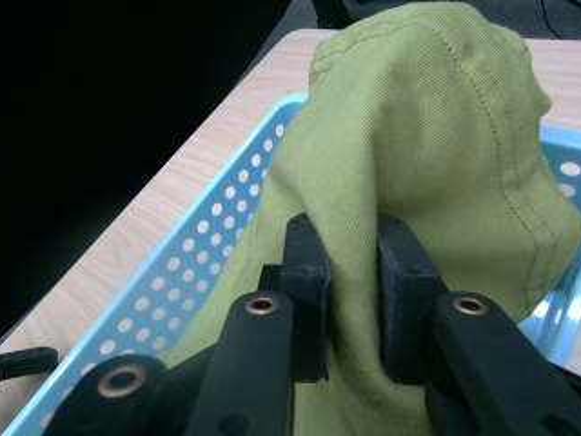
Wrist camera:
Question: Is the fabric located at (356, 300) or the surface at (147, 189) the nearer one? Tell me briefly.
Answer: That's the fabric located at (356, 300).

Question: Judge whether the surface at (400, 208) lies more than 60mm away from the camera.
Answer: yes

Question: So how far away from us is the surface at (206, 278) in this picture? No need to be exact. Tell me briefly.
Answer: That's 276mm.

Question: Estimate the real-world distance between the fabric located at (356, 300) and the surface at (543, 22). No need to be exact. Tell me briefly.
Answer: About 1507mm, straight-line.

